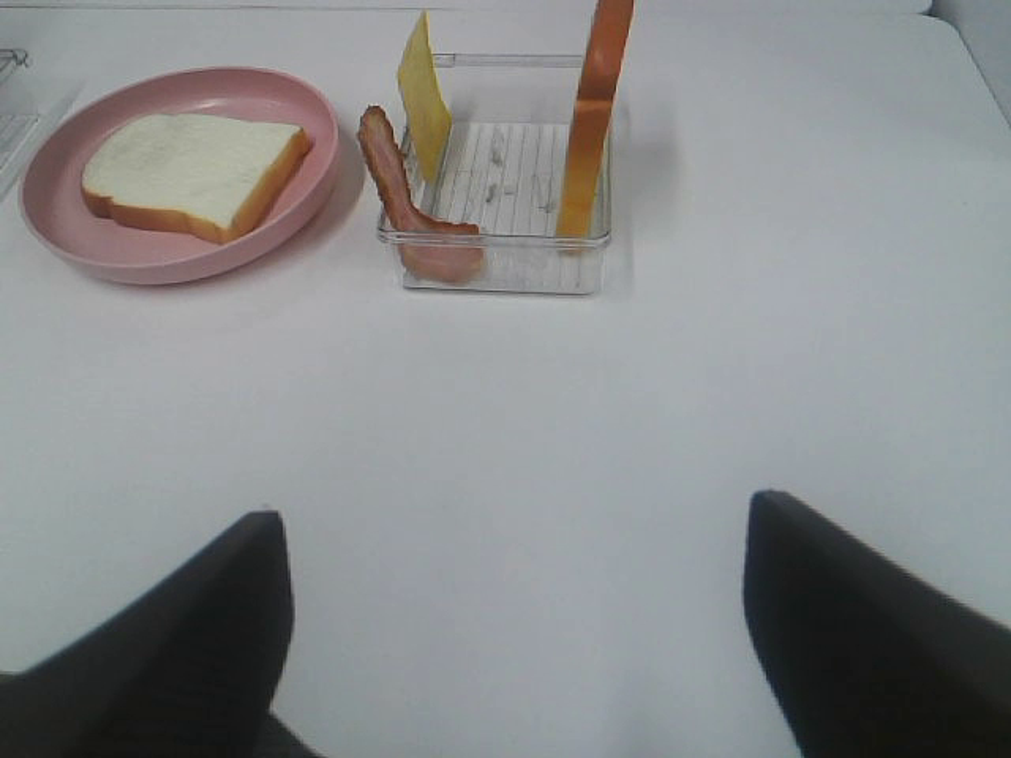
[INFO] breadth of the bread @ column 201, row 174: 130 mm.
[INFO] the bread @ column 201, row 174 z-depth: 515 mm.
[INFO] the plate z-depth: 502 mm.
